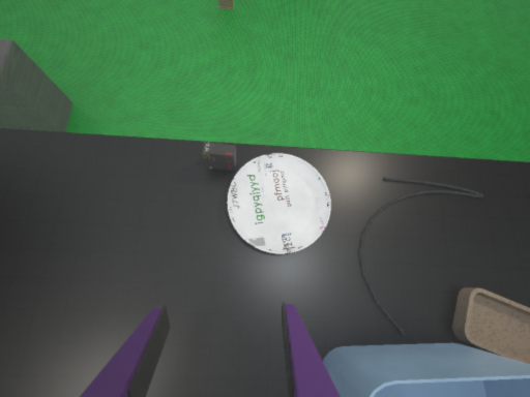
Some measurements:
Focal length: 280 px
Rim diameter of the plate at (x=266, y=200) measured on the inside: 14.0 centimeters
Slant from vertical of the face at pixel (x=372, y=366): 0 degrees
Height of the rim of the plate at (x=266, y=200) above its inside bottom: 1.4 centimeters
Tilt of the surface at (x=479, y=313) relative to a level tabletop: 0 degrees
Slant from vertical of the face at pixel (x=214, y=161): 0 degrees
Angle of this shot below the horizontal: 73 degrees
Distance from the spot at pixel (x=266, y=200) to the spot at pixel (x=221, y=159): 8.5 centimeters
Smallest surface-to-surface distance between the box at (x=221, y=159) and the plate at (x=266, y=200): 0.9 centimeters
